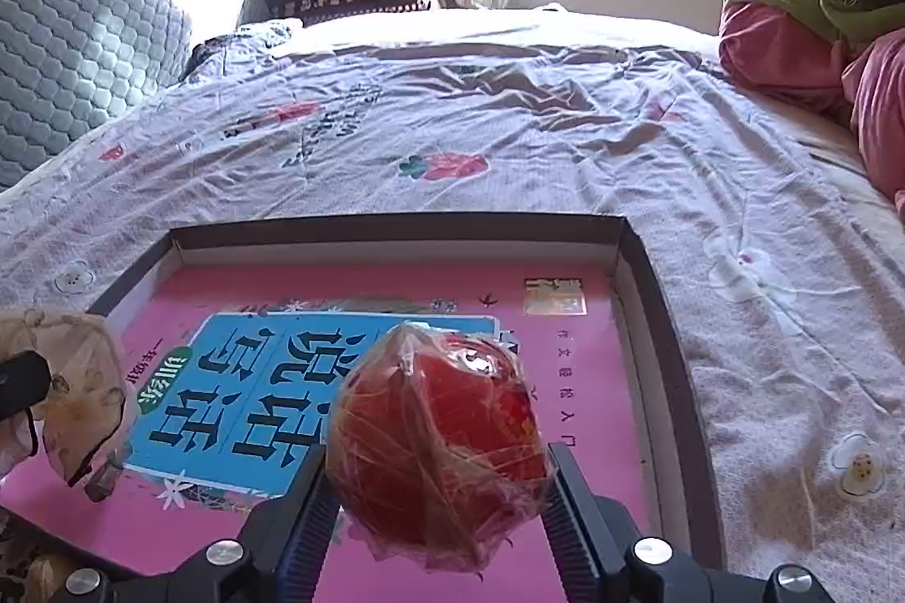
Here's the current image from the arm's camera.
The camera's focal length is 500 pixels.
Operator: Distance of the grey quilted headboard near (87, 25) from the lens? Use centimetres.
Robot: 70.3 centimetres
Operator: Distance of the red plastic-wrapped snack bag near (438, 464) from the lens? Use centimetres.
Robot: 8.5 centimetres
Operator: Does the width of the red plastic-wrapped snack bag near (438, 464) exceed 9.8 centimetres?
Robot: no
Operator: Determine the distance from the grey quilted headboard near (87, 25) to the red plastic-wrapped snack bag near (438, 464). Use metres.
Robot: 1.171 metres
